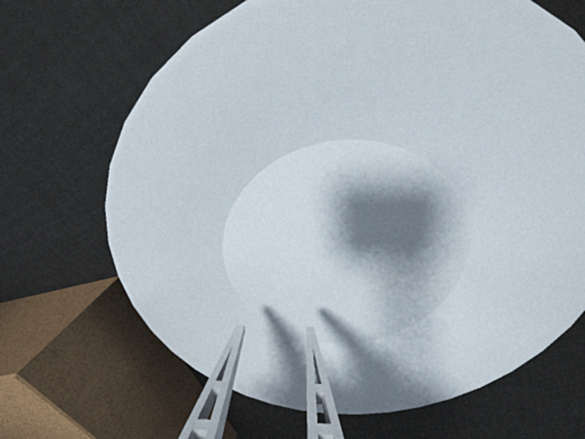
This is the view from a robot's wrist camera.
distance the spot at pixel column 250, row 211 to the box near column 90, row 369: 11.0 centimeters
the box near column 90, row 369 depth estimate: 12.0 centimeters
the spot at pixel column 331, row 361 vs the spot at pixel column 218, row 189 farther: the spot at pixel column 331, row 361
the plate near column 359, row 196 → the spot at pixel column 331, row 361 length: 11.3 centimeters
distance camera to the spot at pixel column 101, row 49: 9.6 centimeters
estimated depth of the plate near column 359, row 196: 11.2 centimeters
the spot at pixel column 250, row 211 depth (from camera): 11.9 centimeters
